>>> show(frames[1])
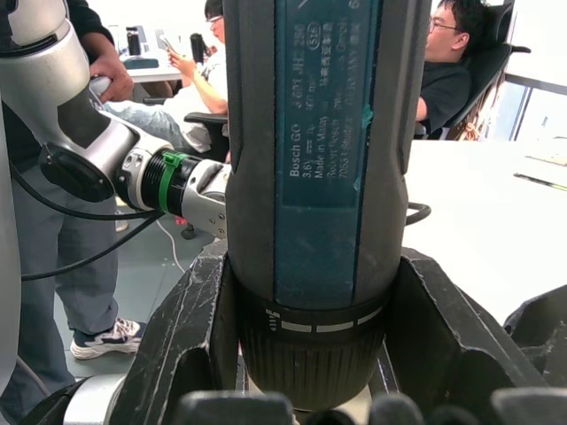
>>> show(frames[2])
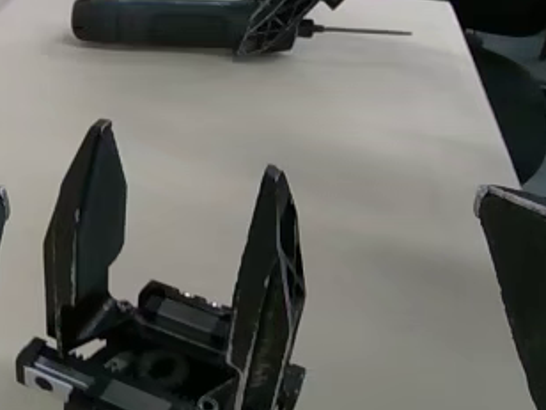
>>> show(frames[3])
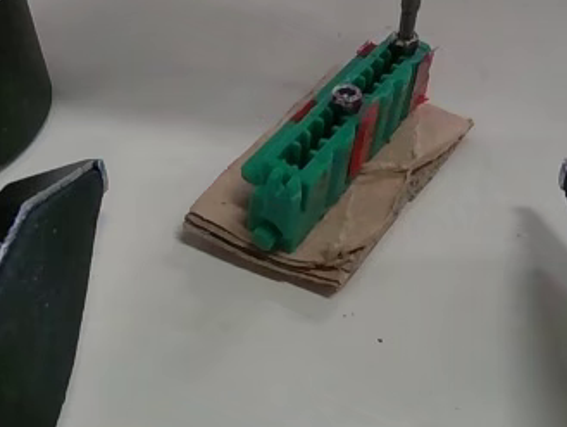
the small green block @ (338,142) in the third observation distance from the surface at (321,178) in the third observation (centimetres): 0.7
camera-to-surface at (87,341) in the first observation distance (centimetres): 93.7
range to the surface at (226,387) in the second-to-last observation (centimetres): 20.7
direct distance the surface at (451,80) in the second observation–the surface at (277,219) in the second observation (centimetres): 42.4
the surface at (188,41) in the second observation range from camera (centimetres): 52.3
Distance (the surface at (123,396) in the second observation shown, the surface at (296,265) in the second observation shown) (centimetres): 6.3
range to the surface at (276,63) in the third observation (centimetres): 13.8
